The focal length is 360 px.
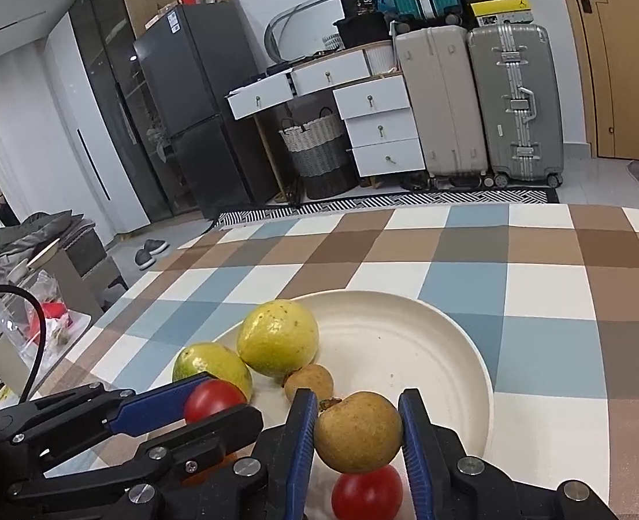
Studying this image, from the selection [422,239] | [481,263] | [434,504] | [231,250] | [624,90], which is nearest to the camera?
[434,504]

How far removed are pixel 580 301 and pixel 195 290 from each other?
37.8 cm

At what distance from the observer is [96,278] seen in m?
1.595

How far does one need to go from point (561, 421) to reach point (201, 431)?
0.546 ft

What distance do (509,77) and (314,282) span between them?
1331mm

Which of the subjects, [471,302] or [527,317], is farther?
[471,302]

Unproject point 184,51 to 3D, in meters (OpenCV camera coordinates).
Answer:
(-0.797, -1.221, 1.685)

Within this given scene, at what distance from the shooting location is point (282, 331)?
20.0cm

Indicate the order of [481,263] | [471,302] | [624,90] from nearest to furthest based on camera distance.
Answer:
[471,302] < [481,263] < [624,90]

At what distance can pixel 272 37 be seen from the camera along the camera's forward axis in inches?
74.74

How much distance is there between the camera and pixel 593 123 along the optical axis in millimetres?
1361

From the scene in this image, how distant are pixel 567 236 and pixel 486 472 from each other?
0.275 meters

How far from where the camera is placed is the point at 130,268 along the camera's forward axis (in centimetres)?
220.0

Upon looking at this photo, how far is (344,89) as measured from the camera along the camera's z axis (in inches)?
59.65

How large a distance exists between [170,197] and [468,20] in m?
2.292

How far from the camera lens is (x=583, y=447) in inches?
4.47

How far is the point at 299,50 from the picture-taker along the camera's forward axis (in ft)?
6.177

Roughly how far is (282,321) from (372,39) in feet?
5.284

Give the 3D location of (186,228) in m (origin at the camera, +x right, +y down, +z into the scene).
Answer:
(-0.969, -0.253, 2.460)

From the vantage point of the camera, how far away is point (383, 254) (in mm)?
325

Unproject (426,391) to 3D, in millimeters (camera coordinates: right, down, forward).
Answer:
(57, 70, 175)

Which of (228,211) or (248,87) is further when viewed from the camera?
(228,211)

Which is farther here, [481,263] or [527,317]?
[481,263]
